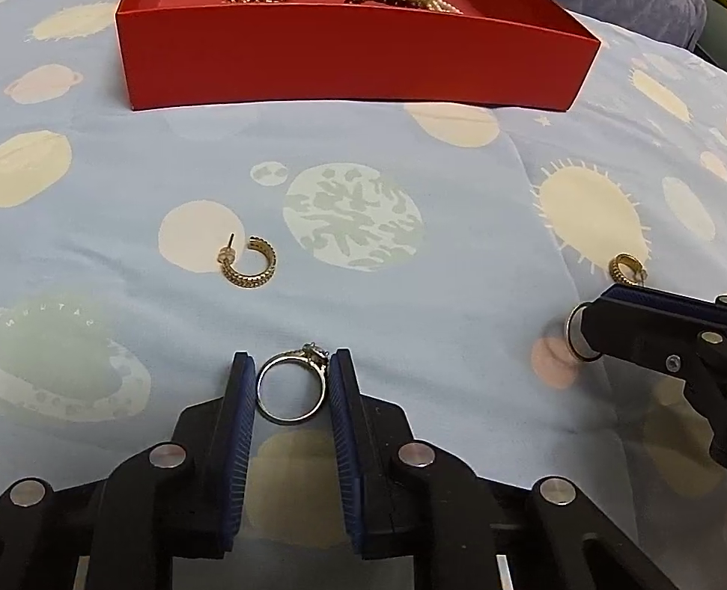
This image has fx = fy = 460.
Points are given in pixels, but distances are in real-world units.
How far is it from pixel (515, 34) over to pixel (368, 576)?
22.4 centimetres.
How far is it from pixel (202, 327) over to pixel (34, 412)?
5.8 centimetres.
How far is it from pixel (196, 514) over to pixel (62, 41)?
26.7 centimetres.
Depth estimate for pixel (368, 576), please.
10.5 centimetres.
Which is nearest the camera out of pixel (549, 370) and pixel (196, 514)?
Pixel (196, 514).
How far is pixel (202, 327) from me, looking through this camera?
13.2 centimetres.
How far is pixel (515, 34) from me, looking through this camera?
18.8 centimetres.
